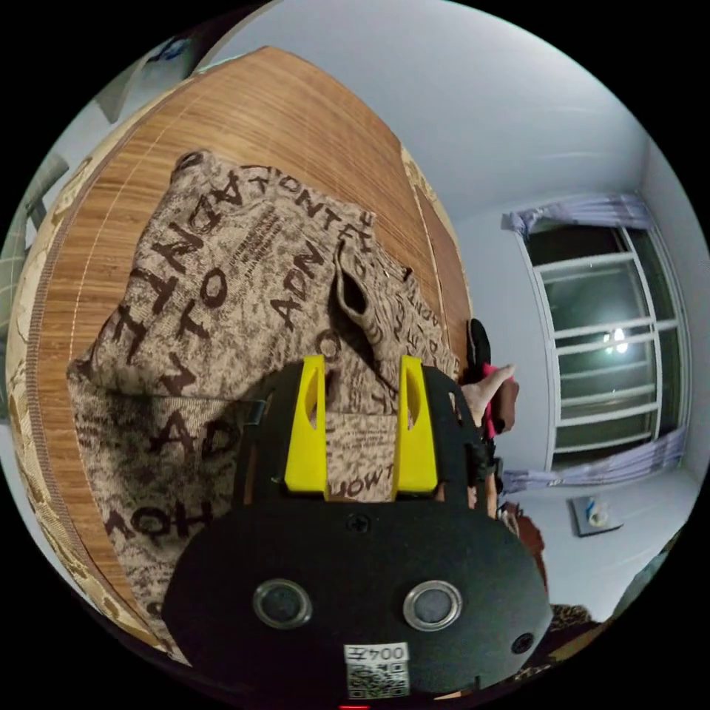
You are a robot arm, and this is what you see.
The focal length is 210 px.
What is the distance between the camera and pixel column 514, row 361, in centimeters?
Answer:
181.4 cm.
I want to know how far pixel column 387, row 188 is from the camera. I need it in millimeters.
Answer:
526 mm.
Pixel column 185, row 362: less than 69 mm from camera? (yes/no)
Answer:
No.
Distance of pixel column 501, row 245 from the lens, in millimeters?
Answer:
1847 mm.
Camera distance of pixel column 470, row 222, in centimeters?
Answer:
198.8 cm.
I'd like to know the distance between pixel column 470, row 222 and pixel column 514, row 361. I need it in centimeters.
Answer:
170.2 cm.
